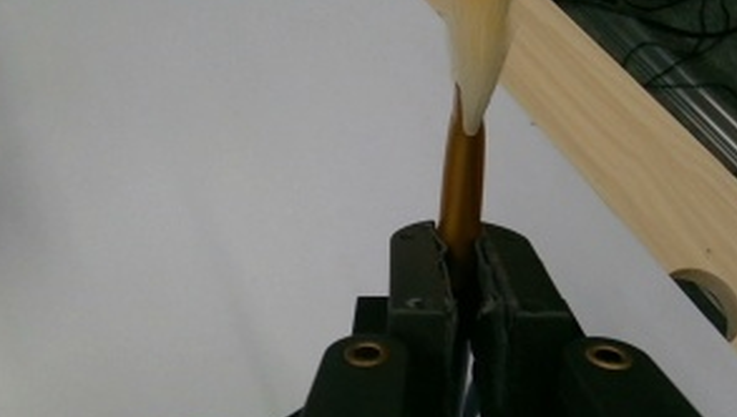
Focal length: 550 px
I'm wondering how far the spot at x=260, y=265 is from the brush at x=464, y=162. Report lengths in inches. Roughly is fine.
10 inches
So how far away from us is the spot at x=260, y=265 in this picture in inches? Roughly is fine.
13 inches
whats closer to the camera the spot at x=187, y=405 or the brush at x=464, y=162
the brush at x=464, y=162
Judging from the image, how far is the spot at x=21, y=146 from the spot at x=76, y=212 in inches? Roughly is fine.
3 inches
Is the spot at x=308, y=41 farther from the camera than the spot at x=360, y=172? (yes/no)
yes
